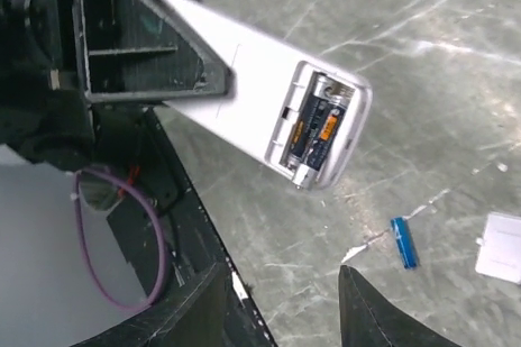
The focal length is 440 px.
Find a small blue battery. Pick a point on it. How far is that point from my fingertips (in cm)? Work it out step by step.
Where the fingertips would meet: at (279, 276), depth ≈ 14.9 cm
Small blue battery: at (401, 230), depth ≈ 36.6 cm
Ahead = object depth - fingertip depth = 36.6 - 14.9 = 21.7 cm
Right of the fingertips ≈ 9.3 cm
Down from the fingertips ≈ -1.1 cm
Straight-line distance = sqrt(ahead^2 + right^2 + down^2) = sqrt(21.7^2 + 9.3^2 + (-1.1)^2) = 23.6 cm
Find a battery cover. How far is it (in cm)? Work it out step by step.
Location: (508, 236)
Edges: (499, 278), (515, 216)
Size in the image = sqrt((515 - 499)^2 + (278 - 216)^2) = 64 px
True size ≈ 4.9 cm
Distance = focal length * true size / size in the image = 440 * 4.9 / 64 = 33.7 cm
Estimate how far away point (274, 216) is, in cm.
43.2
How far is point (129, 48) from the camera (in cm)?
23.1
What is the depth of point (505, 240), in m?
0.337
